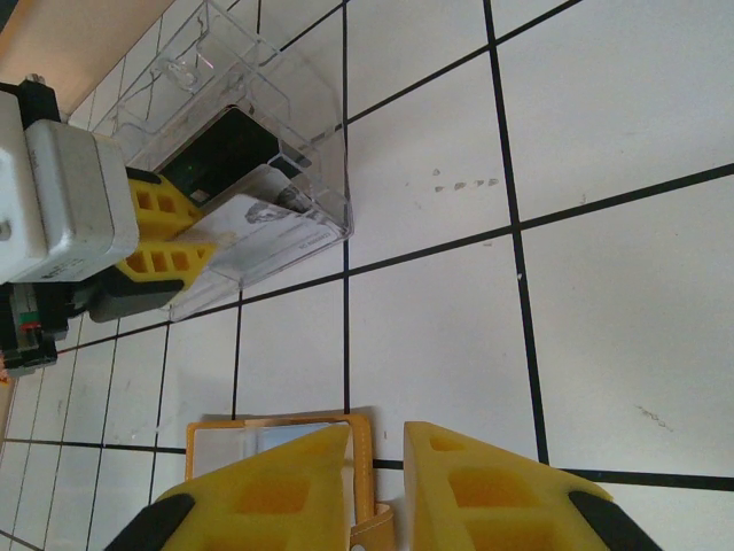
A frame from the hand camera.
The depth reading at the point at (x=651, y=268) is 161 mm.
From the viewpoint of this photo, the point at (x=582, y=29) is 198 mm away.
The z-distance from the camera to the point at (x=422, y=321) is 218 mm.
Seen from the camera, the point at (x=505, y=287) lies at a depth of 195 mm.
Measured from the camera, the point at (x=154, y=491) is 336 mm away.
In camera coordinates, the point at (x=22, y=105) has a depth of 131 mm.
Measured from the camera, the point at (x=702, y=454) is 141 mm away.
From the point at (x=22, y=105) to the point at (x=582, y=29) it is 215 mm.
